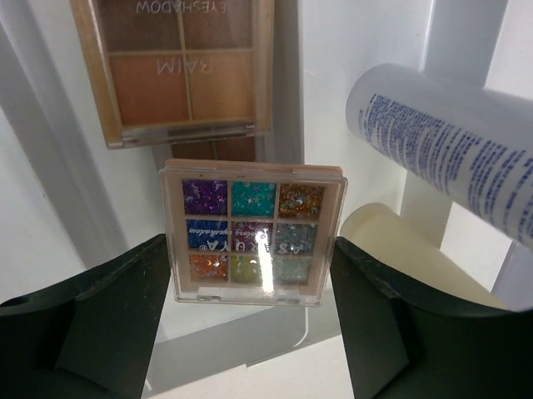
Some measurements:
Which side of the image would the white bottle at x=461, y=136 move toward on its way to the nine-pan glitter eyeshadow palette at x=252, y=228, the left or the right?
Answer:
Left
If the robot picked up the white bottle, which way would it have to carry it in the image to reach the nine-pan glitter eyeshadow palette, down or up?
Answer:
Down
Is the nine-pan glitter eyeshadow palette too wide for a 0.05 meters grip? Answer yes or no.
Answer:
Yes
